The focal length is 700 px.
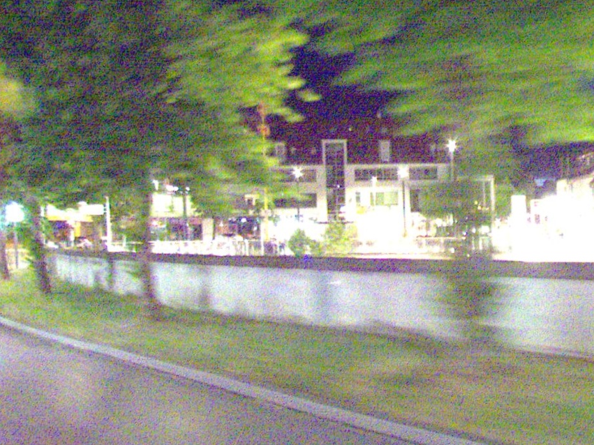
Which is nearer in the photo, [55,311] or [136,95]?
[136,95]

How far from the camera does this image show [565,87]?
7.07 meters

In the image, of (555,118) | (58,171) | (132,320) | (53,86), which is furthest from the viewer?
(132,320)

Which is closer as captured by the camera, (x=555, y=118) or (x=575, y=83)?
(x=555, y=118)

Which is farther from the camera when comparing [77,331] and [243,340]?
[77,331]

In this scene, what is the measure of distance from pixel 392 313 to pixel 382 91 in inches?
139

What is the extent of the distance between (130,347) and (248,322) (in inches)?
94.9

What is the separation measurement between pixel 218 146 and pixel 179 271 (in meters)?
3.50

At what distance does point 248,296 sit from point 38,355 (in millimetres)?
3222

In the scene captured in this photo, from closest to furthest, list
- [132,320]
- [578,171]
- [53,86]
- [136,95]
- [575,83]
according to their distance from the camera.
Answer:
[575,83] < [53,86] < [136,95] < [132,320] < [578,171]

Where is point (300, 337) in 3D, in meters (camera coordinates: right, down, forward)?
(0.07, 1.57, 9.84)

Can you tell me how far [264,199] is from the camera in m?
11.6

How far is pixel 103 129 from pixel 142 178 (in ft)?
3.59

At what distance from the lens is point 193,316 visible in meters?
13.8

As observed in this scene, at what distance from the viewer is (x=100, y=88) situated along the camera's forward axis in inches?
445

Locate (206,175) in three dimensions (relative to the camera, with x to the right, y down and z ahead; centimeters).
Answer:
(-138, -73, 1147)

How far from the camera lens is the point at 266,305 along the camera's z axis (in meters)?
11.7

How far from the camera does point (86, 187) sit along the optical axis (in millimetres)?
13814

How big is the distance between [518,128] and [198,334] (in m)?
6.47

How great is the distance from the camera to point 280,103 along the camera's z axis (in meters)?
12.9

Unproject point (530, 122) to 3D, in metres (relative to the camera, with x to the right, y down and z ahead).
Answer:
(2.69, -1.13, 7.75)

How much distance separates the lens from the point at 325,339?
31.4 ft

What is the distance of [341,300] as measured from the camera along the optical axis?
10.0 m
